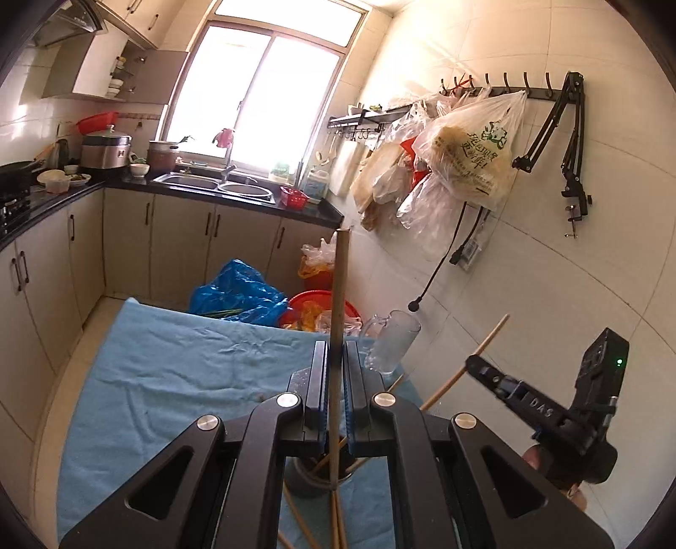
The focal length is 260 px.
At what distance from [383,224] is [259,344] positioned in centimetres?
75.0

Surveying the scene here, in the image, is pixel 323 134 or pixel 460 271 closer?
pixel 460 271

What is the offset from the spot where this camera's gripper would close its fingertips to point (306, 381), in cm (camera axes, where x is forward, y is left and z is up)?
(-3.7, 1.1, -0.3)

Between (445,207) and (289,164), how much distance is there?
142.7 centimetres

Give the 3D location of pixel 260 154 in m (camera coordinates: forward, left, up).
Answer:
(1.692, 0.560, 0.933)

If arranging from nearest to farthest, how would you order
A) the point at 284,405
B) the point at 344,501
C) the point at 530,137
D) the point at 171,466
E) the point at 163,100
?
1. the point at 171,466
2. the point at 284,405
3. the point at 344,501
4. the point at 530,137
5. the point at 163,100

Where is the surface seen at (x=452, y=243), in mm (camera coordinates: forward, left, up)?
(703, -340, 112)

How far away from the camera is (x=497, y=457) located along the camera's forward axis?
48 millimetres

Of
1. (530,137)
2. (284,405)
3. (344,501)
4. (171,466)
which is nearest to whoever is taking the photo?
(171,466)

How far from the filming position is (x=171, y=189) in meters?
1.102

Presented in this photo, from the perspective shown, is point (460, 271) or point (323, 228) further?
point (323, 228)

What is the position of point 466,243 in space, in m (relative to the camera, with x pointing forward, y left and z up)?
(0.656, -0.362, 0.107)

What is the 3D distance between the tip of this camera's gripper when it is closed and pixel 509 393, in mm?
151

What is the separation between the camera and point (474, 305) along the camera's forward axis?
616 millimetres

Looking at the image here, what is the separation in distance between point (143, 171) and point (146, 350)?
132.3 centimetres

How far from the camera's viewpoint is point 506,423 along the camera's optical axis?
44.5cm

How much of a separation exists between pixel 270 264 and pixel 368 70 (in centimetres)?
163.0

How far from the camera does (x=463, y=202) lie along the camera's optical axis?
0.664 m

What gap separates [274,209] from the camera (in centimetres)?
134.2

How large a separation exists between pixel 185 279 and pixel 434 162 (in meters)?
1.411

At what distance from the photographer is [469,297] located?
637 millimetres

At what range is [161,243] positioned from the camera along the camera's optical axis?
1.210 m

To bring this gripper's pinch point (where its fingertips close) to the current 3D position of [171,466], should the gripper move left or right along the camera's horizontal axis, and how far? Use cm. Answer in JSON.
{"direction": "left", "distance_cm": 4.4}

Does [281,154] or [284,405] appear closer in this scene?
[284,405]

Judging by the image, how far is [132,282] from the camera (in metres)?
1.247

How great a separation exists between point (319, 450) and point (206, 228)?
1.426 meters

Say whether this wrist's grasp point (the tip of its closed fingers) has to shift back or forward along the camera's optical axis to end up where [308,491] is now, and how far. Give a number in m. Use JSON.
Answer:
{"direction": "forward", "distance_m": 0.134}
